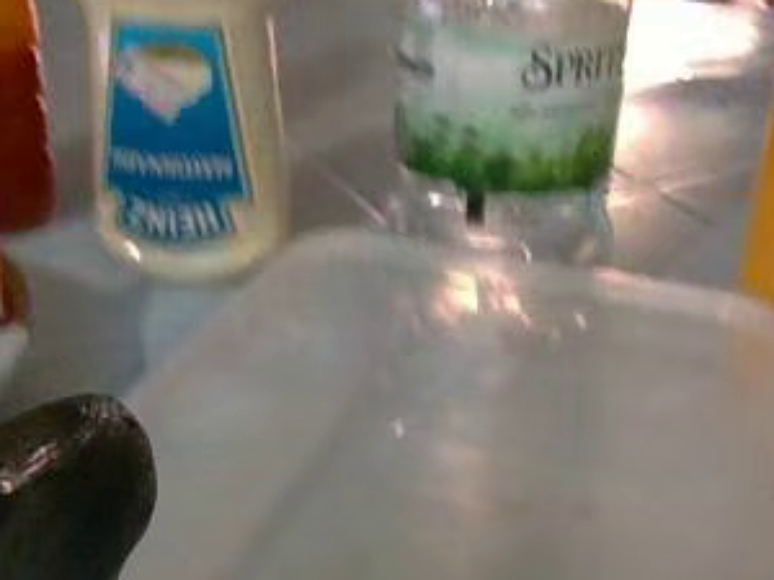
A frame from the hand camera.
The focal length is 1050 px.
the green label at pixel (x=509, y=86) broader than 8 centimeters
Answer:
no
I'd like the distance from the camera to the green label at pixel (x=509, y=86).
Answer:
It's roughly 0.265 meters from the lens.
